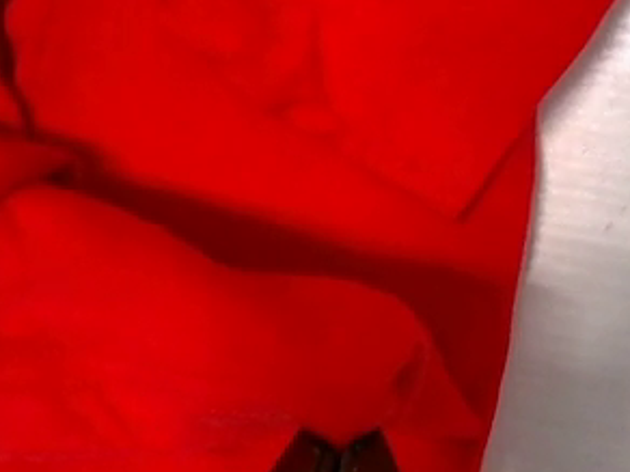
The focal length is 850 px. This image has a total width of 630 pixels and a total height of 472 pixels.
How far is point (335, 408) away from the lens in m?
0.14

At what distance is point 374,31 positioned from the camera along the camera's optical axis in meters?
0.17

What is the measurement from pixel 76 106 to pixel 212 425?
0.10m

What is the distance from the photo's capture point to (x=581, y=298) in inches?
6.90

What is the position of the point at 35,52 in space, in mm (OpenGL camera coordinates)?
(-67, 44, -216)

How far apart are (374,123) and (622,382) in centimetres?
7.6

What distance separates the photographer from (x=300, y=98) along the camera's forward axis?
18.3 cm

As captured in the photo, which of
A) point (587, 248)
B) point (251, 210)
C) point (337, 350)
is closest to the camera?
point (337, 350)

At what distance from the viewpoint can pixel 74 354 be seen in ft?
0.54

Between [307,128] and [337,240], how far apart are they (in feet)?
0.08

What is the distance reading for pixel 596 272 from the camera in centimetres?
17.3

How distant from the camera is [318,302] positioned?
6.19 inches

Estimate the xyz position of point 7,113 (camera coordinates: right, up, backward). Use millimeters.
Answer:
(-75, 29, -218)

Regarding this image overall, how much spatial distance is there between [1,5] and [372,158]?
4.02 inches

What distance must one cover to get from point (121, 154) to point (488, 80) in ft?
0.30

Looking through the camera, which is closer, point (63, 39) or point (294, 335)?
point (294, 335)

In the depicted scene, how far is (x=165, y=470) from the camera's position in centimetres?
22.2

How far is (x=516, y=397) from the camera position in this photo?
7.34 inches

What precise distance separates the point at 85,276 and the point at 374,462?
0.254 ft

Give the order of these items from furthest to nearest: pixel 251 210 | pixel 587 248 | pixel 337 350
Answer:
1. pixel 251 210
2. pixel 587 248
3. pixel 337 350

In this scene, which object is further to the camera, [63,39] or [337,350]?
[63,39]

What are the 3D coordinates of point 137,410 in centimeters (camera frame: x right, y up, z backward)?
(-3.3, -3.3, -15.7)
